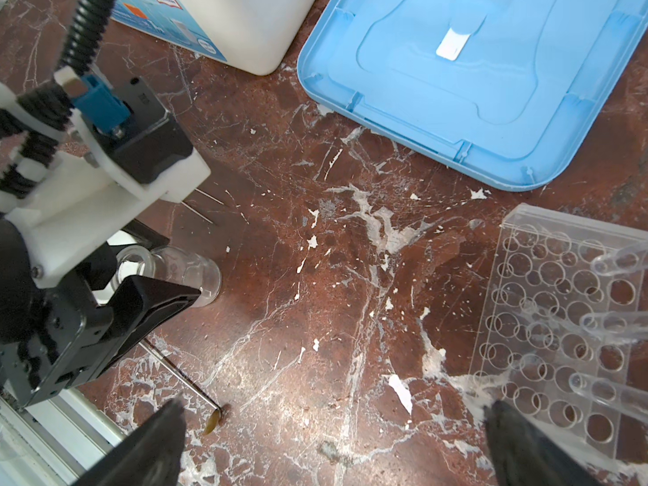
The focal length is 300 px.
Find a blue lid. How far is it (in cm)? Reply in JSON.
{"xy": [498, 110], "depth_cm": 24.8}
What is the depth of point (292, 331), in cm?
25.5
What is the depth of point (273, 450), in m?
0.240
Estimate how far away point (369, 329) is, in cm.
24.2
